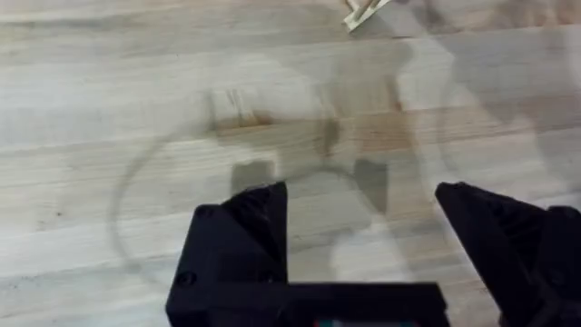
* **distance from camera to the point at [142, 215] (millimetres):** 383
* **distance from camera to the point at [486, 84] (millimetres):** 426
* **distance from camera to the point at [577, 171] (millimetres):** 446
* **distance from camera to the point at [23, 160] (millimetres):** 366
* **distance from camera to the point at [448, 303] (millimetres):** 432
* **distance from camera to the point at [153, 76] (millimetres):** 379
